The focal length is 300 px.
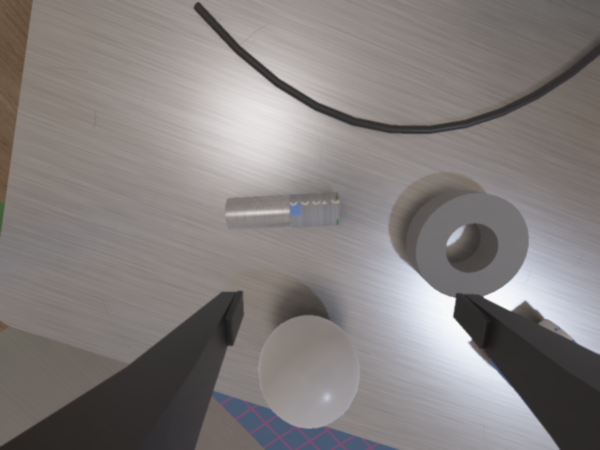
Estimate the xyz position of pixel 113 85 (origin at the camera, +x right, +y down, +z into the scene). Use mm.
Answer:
(-116, -86, 185)

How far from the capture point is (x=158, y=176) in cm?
19.7

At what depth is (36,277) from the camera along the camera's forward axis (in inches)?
8.45

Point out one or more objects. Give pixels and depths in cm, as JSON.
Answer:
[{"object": "battery", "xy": [283, 211], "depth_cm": 17.9}, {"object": "ball", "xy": [308, 371], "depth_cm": 16.1}]

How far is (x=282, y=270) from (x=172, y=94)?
0.134 metres

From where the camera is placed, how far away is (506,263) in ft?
0.611

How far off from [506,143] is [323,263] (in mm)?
140

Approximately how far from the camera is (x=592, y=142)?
0.187 meters

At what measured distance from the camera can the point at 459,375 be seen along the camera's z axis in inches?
8.91

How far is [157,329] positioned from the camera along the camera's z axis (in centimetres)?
22.2

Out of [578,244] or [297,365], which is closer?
[297,365]

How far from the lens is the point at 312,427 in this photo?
169 mm

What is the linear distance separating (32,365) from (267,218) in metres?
0.457

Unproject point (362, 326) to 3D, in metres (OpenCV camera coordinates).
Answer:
(0.046, 0.075, 0.219)

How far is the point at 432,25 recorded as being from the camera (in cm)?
17.5

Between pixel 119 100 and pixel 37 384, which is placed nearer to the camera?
pixel 119 100

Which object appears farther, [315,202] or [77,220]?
[77,220]

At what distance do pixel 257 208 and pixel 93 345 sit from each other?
0.565 feet
